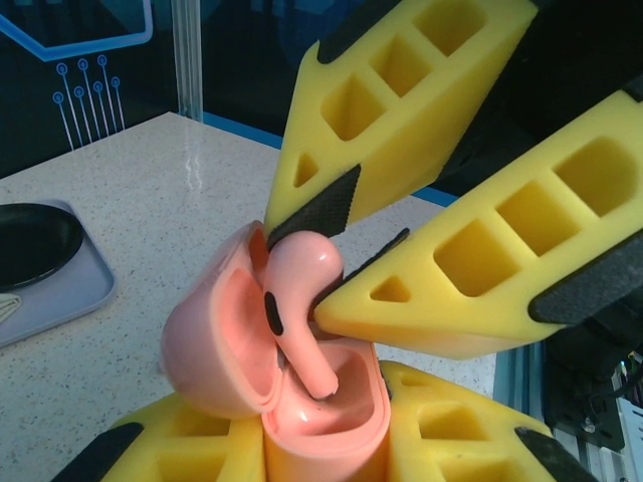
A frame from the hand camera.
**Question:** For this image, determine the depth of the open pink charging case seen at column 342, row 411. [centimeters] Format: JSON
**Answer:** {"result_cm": 6.8}

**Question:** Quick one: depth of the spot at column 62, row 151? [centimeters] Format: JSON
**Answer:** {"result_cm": 63.5}

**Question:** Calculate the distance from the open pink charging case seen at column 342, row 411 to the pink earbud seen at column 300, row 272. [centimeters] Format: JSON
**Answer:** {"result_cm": 2.5}

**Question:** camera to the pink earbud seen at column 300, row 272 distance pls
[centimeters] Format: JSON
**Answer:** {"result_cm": 6.8}

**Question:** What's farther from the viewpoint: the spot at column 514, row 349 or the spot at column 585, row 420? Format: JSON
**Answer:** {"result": "spot at column 514, row 349"}

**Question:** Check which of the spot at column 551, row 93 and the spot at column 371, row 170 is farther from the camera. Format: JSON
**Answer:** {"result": "spot at column 551, row 93"}

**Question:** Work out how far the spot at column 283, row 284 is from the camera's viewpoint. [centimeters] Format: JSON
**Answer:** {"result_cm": 6.8}

